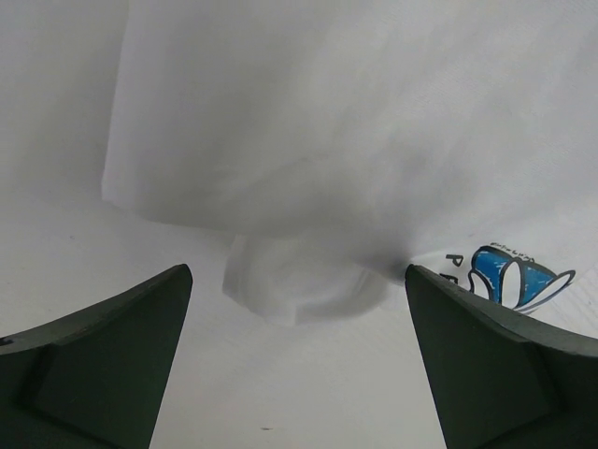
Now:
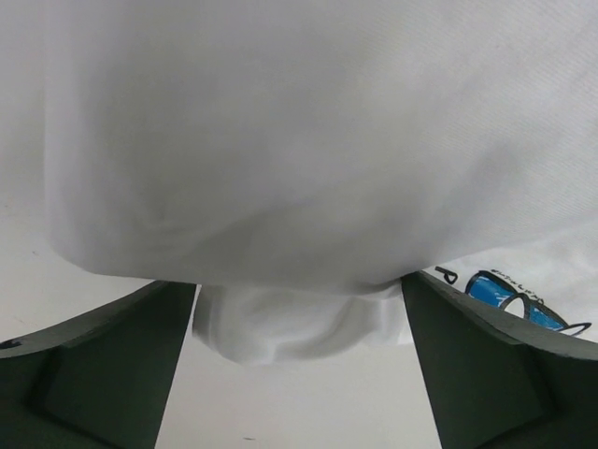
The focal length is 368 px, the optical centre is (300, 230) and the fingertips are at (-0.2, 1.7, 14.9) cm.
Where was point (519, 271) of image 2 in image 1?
[512, 238]
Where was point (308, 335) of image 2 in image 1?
[327, 298]
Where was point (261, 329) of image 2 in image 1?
[285, 287]
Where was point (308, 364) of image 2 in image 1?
[326, 328]
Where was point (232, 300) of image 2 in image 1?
[261, 255]
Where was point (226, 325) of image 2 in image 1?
[254, 279]
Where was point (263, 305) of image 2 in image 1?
[288, 262]
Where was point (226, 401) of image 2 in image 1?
[247, 385]
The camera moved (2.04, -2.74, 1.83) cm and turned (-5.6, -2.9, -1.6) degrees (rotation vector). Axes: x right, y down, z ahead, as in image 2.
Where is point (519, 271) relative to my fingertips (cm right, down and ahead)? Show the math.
In image 1: (512, 238)
Lens distortion: small
Without the rotation = (512, 238) rotated by (5.6, 2.9, 1.6) degrees = (538, 208)
Shift in y = 208 - 271 = -63 px
Pixels from centre = 208 - 230 = -22 px
Depth = (focal length * move down - pixels from centre * move ahead) / shift = (368 * (-2.74) - (-22) * 1.83) / (-63) = (-1008.32 - (-40.26)) / (-63) = -968.06 / (-63) = 15.4 cm
Right of the camera = (x - centre x) * depth / focal length = (519 - 300) * 15.4 / 368 = 9.2 cm
Down from the camera = (y - centre y) * depth / focal length = (271 - 230) * 15.4 / 368 = 1.7 cm
Offset = (right, down, depth) - fingertips = (9.2, 1.7, 15.4) - (-0.2, 1.7, 14.9) = (9.4, 0.0, 0.5) cm
Between the fingers? no
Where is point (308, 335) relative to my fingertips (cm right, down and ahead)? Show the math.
In image 1: (327, 298)
Lens distortion: small
Without the rotation = (327, 298) rotated by (5.6, 2.9, 1.6) degrees = (344, 263)
Shift in y = 263 - 335 = -72 px
Pixels from centre = 263 - 230 = 33 px
Depth = (focal length * move down - pixels from centre * move ahead) / shift = (368 * (-2.74) - 33 * 1.83) / (-72) = (-1008.32 - 60.39) / (-72) = -1068.71 / (-72) = 14.8 cm
Right of the camera = (x - centre x) * depth / focal length = (308 - 300) * 14.8 / 368 = 0.3 cm
Down from the camera = (y - centre y) * depth / focal length = (335 - 230) * 14.8 / 368 = 4.2 cm
Offset = (right, down, depth) - fingertips = (0.3, 4.2, 14.8) - (-0.2, 1.7, 14.9) = (0.5, 2.5, -0.1) cm
Between the fingers? maybe
